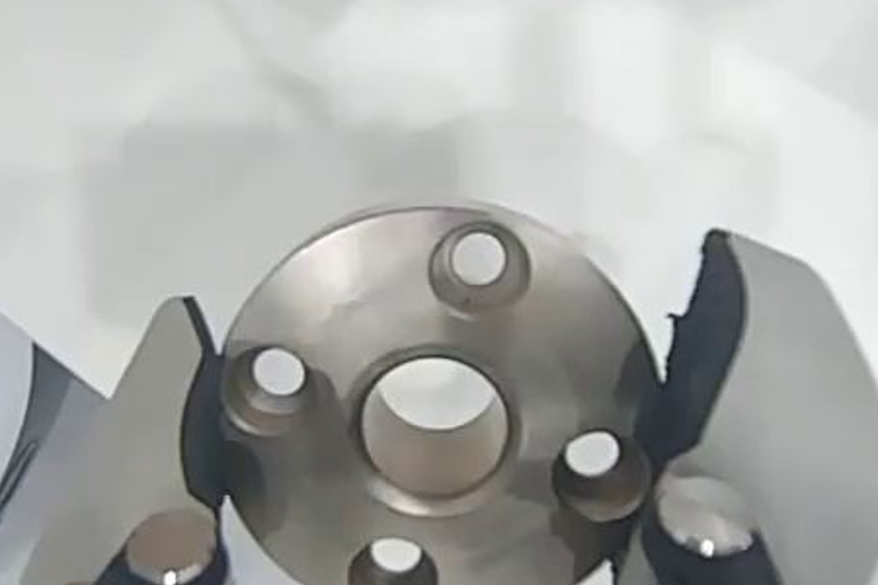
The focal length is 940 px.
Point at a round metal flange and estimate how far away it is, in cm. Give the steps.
Position in the image: (385, 429)
Opposite edges: (225, 415), (638, 415)
Apparent size = 638 - 225 = 413 px
Real size ≈ 4.9 cm
Depth = focal length * real size / apparent size = 940 * 4.9 / 413 = 11.2 cm
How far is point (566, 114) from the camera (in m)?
0.161
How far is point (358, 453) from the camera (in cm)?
11.2
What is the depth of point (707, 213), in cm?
16.6
